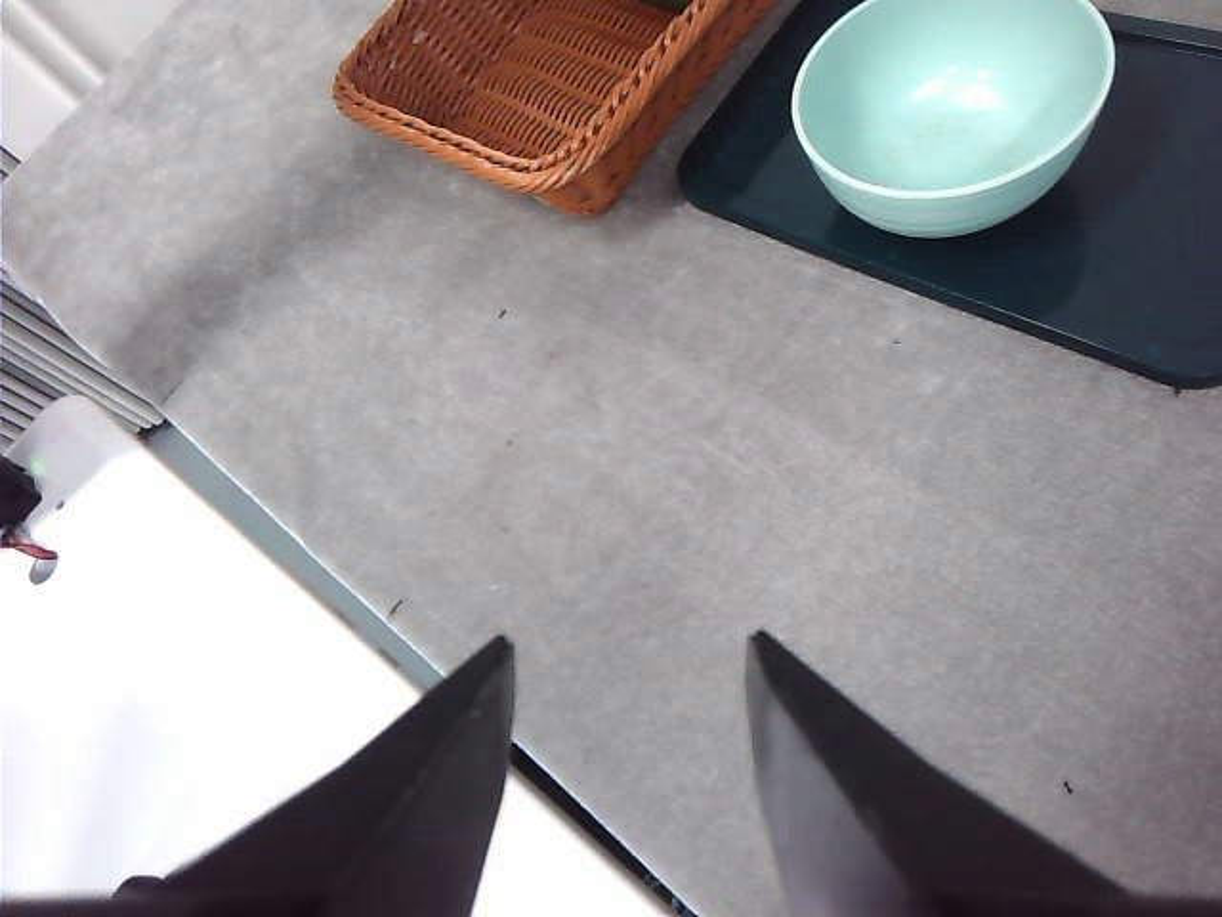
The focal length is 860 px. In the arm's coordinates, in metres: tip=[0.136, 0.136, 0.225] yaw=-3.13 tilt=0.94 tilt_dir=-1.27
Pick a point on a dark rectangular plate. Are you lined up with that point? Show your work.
Dark rectangular plate: at (1127, 268)
Where the gripper would land if it went straight down: (850, 828)
Error right in the image ≈ 0.132 m
Error up in the image ≈ 0.199 m
Image right, in the arm's axes = (cos(yaw), sin(yaw)) = (cos(-3.13), sin(-3.13)) = (-1.000, -0.012)
Image up, in the arm's axes = (-sin(yaw), cos(yaw)) = (0.012, -1.000)
Move = error right · image right + error up · image up = 0.132 · (-1.000, -0.012) + 0.199 · (0.012, -1.000) = (-0.130, -0.201) m
Goal = tip + move = (0.136, 0.136) + (-0.130, -0.201) = (0.006, -0.065) m
Length of the move = √((-0.130)² + (-0.201)²) = 0.239 m
Lined up (within 0.02 m)? 0.239 ≥ 0.02, so no
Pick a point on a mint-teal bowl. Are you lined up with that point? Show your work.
Mint-teal bowl: at (951, 106)
Where the gripper would land if it went straight down: (850, 828)
Error right in the image ≈ 0.084 m
Error up in the image ≈ 0.298 m
Image right, in the arm's axes = (cos(yaw), sin(yaw)) = (cos(-3.13), sin(-3.13)) = (-1.000, -0.012)
Image up, in the arm's axes = (-sin(yaw), cos(yaw)) = (0.012, -1.000)
Move = error right · image right + error up · image up = 0.084 · (-1.000, -0.012) + 0.298 · (0.012, -1.000) = (-0.080, -0.299) m
Goal = tip + move = (0.136, 0.136) + (-0.080, -0.299) = (0.056, -0.163) m
Length of the move = √((-0.080)² + (-0.299)²) = 0.310 m
Lined up (within 0.02 m)? 0.310 ≥ 0.02, so no
